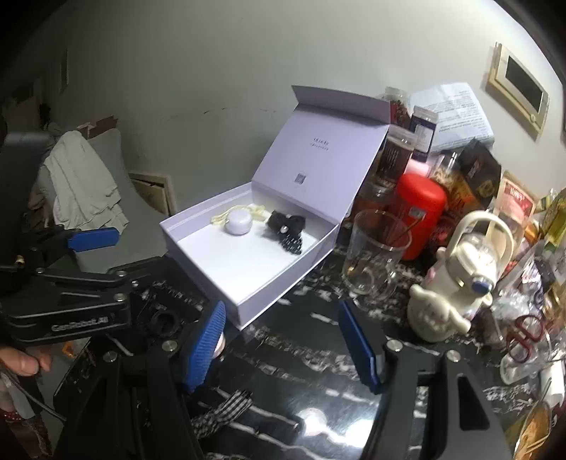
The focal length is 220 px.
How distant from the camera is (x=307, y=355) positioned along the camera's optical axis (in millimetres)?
252

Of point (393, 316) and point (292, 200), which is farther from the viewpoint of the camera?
point (292, 200)

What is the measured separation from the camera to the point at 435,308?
209mm

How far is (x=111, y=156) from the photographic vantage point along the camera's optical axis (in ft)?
2.19

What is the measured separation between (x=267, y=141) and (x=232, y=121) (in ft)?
0.45

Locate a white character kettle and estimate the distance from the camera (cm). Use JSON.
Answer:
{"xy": [456, 280], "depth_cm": 19.5}

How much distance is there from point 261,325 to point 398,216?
299 millimetres

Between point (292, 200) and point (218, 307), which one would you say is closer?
point (218, 307)

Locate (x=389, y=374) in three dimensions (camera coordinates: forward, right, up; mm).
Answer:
(63, 40, -48)

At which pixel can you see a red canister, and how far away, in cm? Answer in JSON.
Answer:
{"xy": [421, 212], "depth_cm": 31.5}

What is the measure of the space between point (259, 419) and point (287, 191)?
0.38 meters

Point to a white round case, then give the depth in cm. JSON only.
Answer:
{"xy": [238, 222], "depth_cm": 39.5}

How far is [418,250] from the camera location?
1.230 feet

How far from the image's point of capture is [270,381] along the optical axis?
224mm

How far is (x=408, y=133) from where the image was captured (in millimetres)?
307

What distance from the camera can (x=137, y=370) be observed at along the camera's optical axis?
0.06 metres

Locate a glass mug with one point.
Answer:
(375, 255)

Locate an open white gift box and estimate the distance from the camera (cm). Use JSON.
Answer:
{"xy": [248, 304], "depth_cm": 25.4}

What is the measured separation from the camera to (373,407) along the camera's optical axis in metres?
0.20

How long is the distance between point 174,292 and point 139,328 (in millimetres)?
82

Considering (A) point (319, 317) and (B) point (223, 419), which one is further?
(A) point (319, 317)

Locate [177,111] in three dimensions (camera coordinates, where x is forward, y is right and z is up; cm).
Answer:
(62.8, -38.2, 49.1)
